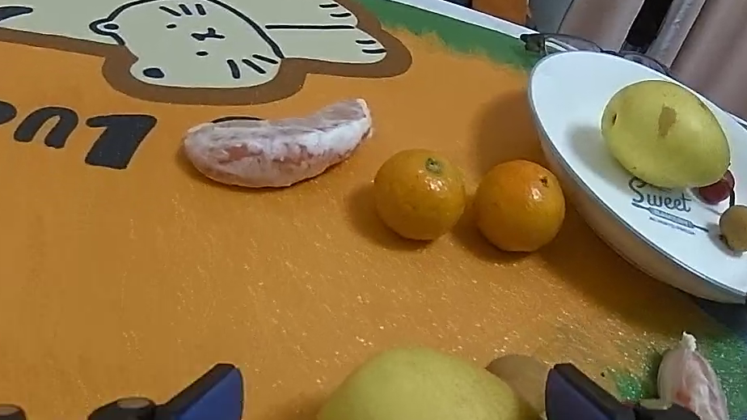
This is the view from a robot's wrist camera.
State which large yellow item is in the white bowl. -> A yellow pear-like fruit is in the bowl
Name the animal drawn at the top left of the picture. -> A cartoon cat or tiger
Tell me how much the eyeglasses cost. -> I can't tell the price of the eyeglasses from a photo.
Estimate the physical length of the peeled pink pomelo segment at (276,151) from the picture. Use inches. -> Approximately 3.3in
